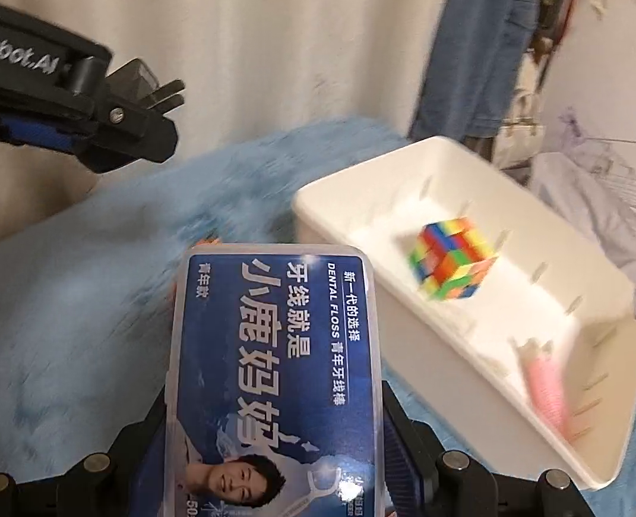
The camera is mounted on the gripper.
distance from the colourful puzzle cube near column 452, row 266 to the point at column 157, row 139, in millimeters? 254 mm.
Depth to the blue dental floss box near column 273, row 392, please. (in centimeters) 8.7 cm.
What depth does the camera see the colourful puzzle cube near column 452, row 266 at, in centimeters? 30.1 cm.
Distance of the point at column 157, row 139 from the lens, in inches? 4.8 in.
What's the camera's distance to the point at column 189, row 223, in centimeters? 34.9 cm.
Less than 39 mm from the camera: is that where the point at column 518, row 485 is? No.
